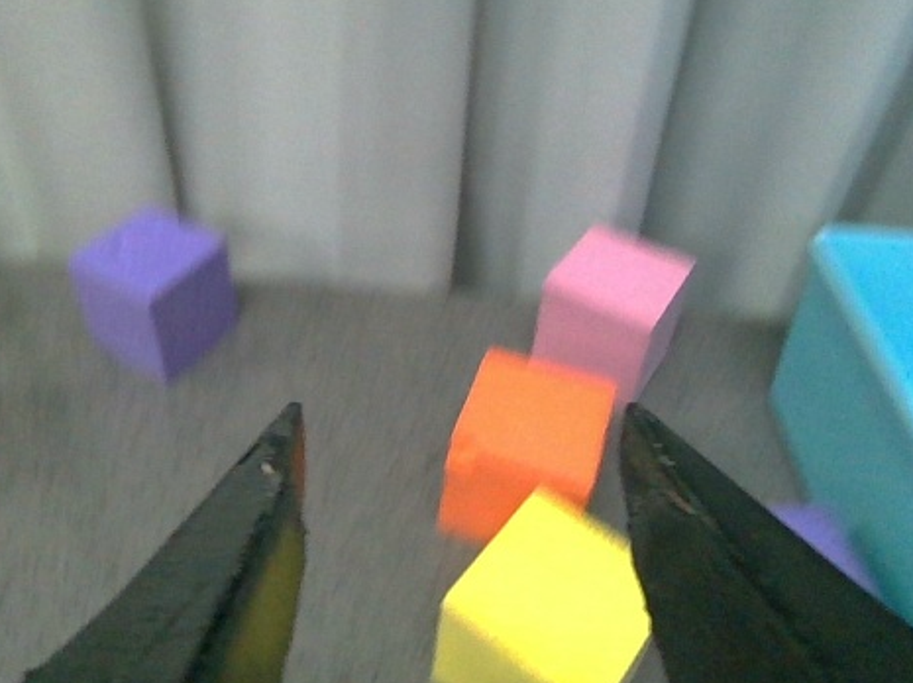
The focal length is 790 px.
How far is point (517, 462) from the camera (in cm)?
30.1
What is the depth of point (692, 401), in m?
0.412
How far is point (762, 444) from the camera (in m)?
0.392
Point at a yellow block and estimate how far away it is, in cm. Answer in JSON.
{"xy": [540, 619], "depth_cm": 25.2}
